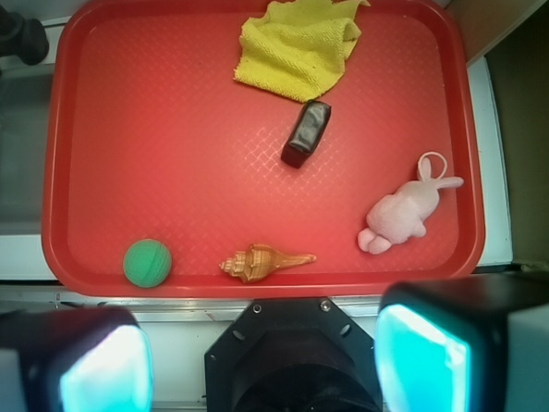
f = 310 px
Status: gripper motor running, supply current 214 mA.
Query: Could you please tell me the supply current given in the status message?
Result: The supply current is 214 mA.
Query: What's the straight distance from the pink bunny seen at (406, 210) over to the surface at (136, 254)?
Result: about 0.227 m
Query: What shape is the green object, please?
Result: The green object is round, like a ball.
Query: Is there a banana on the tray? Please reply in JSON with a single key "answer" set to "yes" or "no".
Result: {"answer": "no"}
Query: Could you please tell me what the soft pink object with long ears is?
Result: A toy bunny
